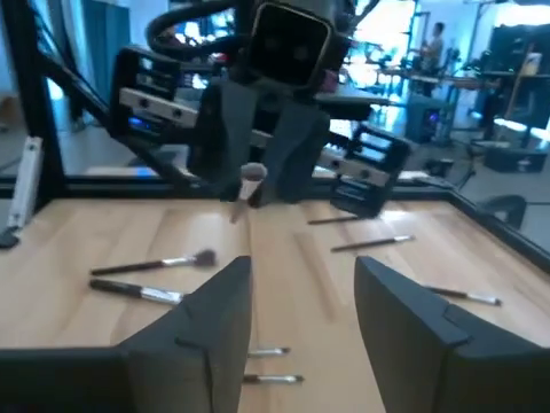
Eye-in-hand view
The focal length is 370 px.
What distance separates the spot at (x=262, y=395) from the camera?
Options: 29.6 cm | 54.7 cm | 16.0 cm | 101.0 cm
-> 29.6 cm
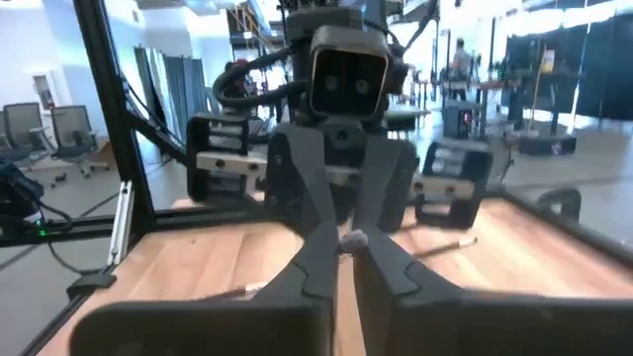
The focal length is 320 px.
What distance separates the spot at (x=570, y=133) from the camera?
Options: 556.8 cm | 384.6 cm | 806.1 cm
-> 384.6 cm
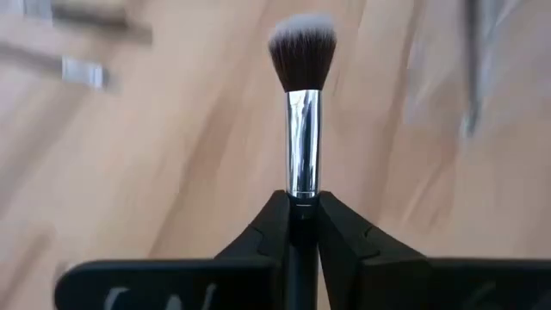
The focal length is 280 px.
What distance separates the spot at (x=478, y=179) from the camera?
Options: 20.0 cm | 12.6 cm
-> 20.0 cm
